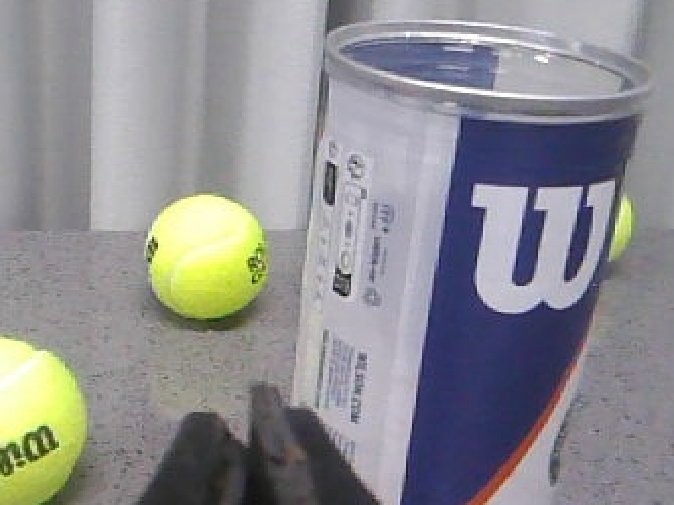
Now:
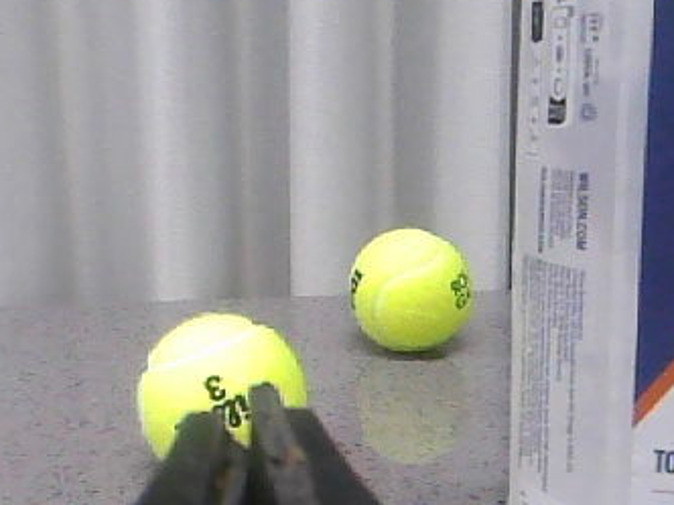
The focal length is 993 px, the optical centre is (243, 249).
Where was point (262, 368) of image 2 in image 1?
[39, 408]
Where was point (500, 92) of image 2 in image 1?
[313, 34]
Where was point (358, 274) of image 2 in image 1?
[155, 243]
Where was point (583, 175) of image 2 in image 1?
[362, 355]
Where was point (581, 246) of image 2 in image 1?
[355, 419]
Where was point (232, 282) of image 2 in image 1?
[27, 211]
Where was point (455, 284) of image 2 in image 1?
[252, 261]
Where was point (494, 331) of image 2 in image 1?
[287, 291]
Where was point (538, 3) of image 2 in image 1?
[332, 165]
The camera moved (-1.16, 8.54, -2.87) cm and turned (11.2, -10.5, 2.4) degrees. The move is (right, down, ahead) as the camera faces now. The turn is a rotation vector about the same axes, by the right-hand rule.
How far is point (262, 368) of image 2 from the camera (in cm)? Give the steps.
Same point in image 1: (39, 408)
Lens distortion: small
Without the rotation = (39, 408) rotated by (-11.2, 10.5, -2.4) degrees = (230, 616)
Shift in y = 616 − 368 = 248 px
Pixels from centre = 616 − 249 = 367 px
Depth = (focal length × move down − pixels from centre × move ahead) / shift = (993 × 8.54 − 367 × (-2.87)) / 248 = (8480.22 − (-1053.29)) / 248 = 9533.51 / 248 = 38.4 cm
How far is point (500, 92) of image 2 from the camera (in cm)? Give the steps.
Same point in image 1: (313, 34)
Lens distortion: small
Without the rotation = (313, 34) rotated by (-11.2, 10.5, -2.4) degrees = (492, 222)
Shift in y = 222 − 92 = 130 px
Pixels from centre = 222 − 249 = -27 px
Depth = (focal length × move down − pixels from centre × move ahead) / shift = (993 × 8.54 − (-27) × (-2.87)) / 130 = (8480.22 − 77.49) / 130 = 8402.73 / 130 = 64.6 cm
